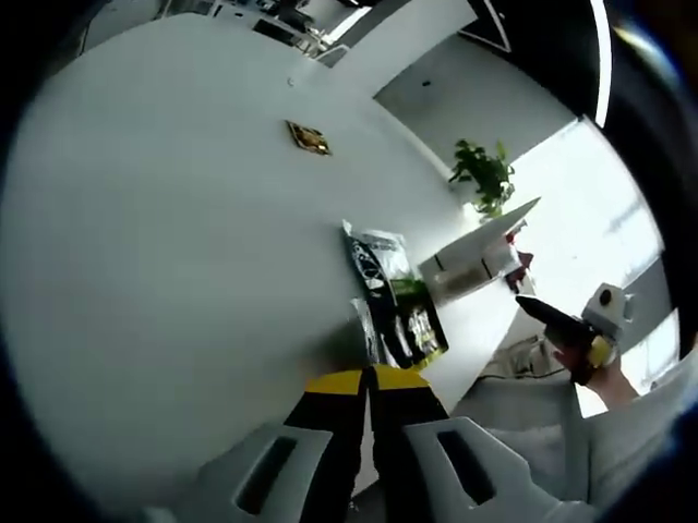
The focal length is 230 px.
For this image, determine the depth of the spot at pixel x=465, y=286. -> 0.262 metres
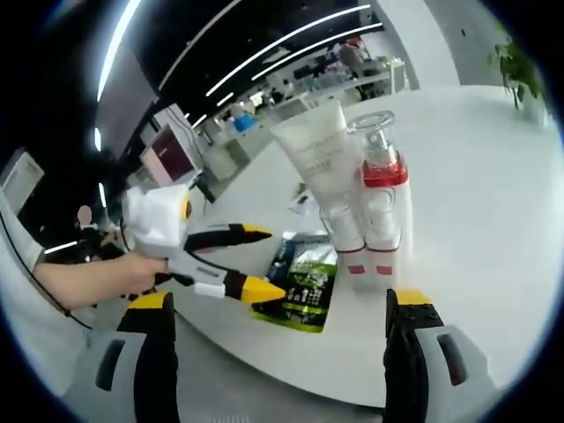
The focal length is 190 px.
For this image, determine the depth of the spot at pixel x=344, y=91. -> 1.922 metres
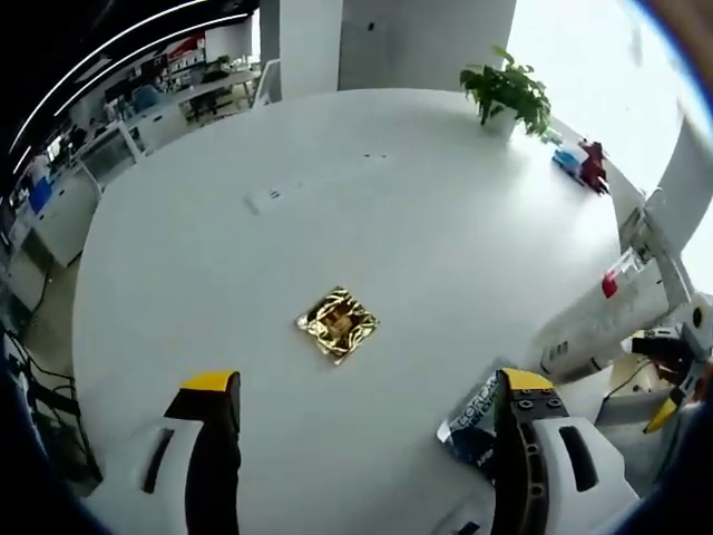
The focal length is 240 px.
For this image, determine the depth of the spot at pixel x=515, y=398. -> 0.067 metres
